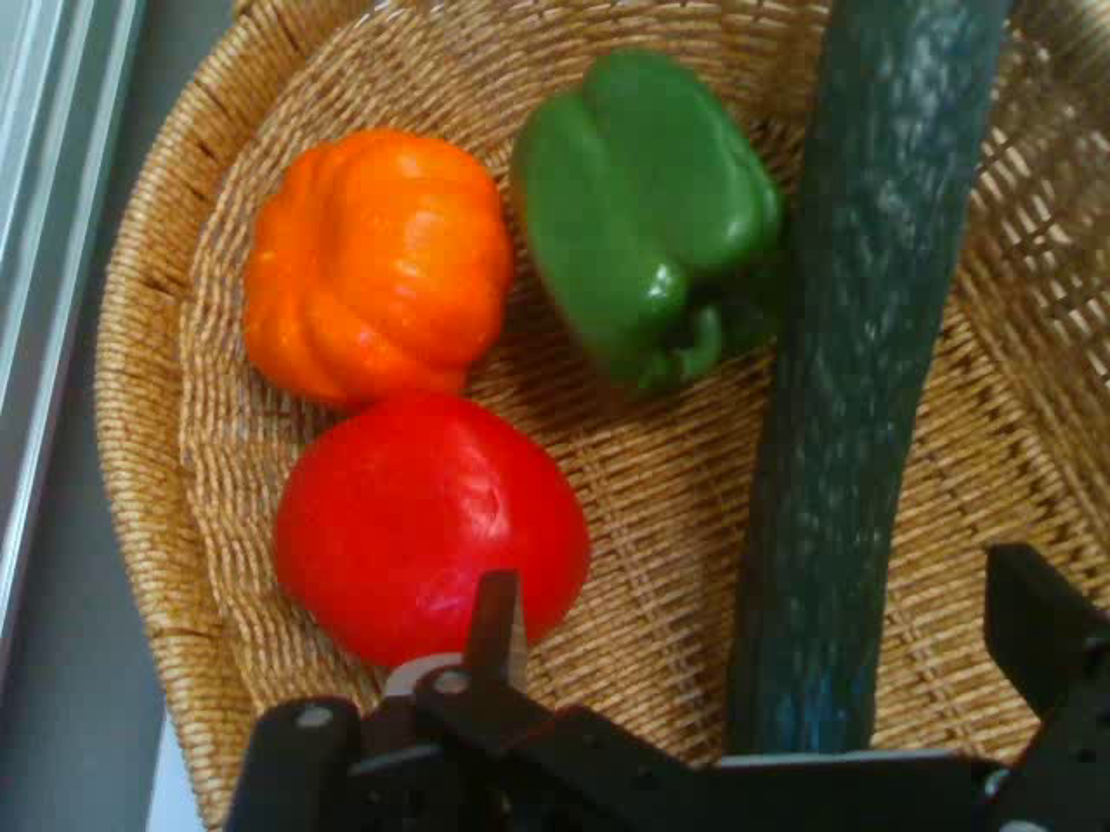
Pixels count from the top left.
Tell me if the green pepper at (649,207) is wider than 10 cm. Answer yes or no. no
Tell me if the orange pepper at (378,267) is wider than 4 cm. Answer yes or no. yes
I'd like the distance from the camera to the green pepper at (649,207). [centimeters] 25.9 cm
